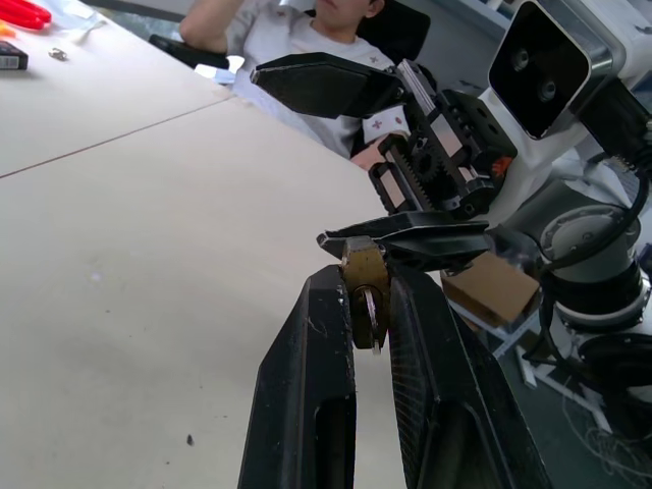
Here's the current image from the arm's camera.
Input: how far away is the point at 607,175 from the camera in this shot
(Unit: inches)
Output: 9.0 inches.
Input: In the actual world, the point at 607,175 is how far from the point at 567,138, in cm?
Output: 9.6 centimetres.
